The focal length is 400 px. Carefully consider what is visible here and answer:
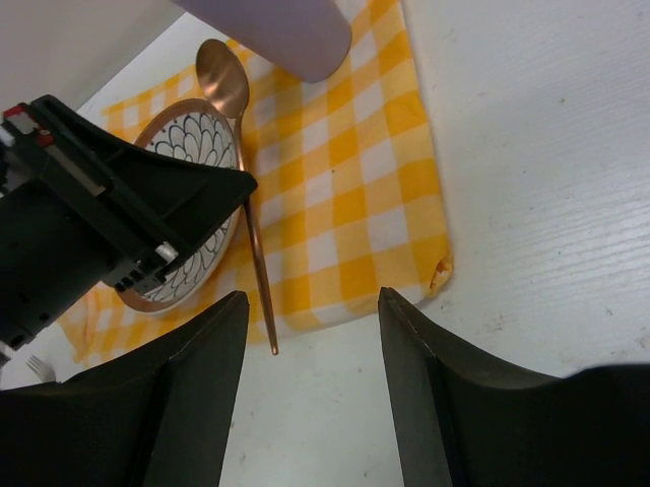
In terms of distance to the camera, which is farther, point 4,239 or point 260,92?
point 260,92

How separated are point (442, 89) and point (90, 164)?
218 millimetres

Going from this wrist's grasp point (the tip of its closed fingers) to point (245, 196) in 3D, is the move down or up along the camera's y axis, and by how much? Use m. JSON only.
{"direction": "up", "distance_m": 0.050}

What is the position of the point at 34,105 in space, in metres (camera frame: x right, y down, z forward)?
(-0.130, -0.063, 0.176)

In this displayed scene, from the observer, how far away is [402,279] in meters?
0.239

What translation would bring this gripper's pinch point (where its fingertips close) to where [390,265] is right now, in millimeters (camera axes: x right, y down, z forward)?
(44, -8, 96)

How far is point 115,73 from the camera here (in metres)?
0.601

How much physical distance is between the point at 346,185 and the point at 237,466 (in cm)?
23.2

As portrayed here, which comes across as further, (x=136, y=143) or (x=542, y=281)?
(x=136, y=143)

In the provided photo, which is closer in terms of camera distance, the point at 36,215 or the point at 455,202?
the point at 36,215

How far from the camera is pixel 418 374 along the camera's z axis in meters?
0.084

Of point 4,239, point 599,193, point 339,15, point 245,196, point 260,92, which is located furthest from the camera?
point 260,92

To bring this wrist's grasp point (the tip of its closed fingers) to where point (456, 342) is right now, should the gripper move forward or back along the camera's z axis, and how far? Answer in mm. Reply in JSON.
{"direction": "back", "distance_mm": 56}

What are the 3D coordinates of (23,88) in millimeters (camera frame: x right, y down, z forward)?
(-490, -255, 641)

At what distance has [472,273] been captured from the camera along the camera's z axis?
236 mm

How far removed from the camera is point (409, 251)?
0.239 m

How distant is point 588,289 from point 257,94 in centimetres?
30.4

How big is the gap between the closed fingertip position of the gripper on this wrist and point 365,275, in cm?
10.9

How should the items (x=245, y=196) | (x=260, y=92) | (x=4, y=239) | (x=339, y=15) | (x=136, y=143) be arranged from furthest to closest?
(x=136, y=143)
(x=260, y=92)
(x=339, y=15)
(x=245, y=196)
(x=4, y=239)

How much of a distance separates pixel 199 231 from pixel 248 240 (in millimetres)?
111

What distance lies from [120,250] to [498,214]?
20.2cm

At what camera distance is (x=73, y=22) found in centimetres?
53.3

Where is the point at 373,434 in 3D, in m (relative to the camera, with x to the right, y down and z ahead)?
(0.029, 0.119, 0.252)

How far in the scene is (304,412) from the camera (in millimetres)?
285

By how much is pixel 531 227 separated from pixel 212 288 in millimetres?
249

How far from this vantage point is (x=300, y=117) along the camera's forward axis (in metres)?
0.332

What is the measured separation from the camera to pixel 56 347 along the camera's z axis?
1.736 feet
